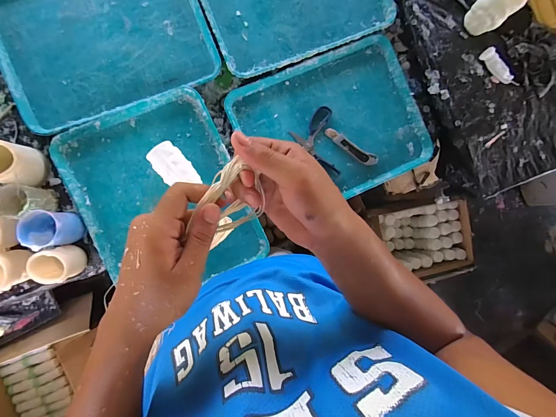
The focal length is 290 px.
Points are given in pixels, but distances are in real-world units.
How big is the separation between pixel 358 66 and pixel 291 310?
24.60 inches

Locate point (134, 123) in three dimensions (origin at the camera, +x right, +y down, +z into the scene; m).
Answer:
(-0.324, -0.190, 0.659)

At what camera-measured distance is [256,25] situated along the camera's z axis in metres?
0.705

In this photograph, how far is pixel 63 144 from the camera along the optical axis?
2.088 ft

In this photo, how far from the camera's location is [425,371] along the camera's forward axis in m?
0.261

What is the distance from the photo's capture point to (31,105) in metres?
0.643

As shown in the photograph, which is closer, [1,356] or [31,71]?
[31,71]

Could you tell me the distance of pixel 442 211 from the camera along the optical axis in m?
1.255

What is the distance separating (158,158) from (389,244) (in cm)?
110.0

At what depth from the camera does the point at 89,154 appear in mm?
649

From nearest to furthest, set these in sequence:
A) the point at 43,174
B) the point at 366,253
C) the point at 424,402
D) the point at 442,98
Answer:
the point at 424,402
the point at 366,253
the point at 43,174
the point at 442,98

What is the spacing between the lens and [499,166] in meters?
0.723

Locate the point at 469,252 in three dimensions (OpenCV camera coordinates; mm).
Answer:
(813, 186, 1247)

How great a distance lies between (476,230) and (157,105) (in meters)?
1.604

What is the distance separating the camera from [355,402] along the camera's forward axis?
23.5 cm

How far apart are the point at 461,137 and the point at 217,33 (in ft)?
2.062

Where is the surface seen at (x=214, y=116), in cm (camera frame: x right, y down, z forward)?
(-15.1, -21.9, 69.8)

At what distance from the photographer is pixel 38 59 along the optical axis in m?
0.640

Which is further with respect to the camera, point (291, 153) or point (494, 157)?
point (494, 157)

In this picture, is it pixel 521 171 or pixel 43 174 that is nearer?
pixel 43 174

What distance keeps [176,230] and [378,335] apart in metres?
0.243

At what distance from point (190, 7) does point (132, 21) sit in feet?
0.442

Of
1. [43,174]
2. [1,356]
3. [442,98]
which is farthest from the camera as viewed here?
[1,356]
